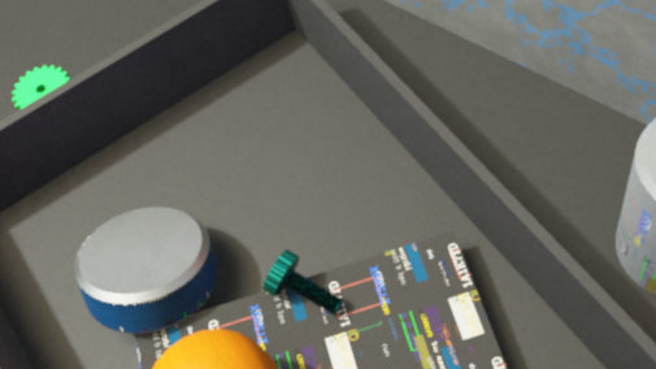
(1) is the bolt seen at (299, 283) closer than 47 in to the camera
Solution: yes
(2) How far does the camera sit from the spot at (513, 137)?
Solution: 25.1 in
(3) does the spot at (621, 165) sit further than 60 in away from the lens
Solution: no
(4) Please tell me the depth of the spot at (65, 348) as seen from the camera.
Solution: 23.9 in
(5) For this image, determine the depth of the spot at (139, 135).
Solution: 27.0 in
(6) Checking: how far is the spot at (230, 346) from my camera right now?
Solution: 19.1 in
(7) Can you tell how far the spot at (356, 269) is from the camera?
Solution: 22.7 in
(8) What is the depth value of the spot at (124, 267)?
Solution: 22.4 in
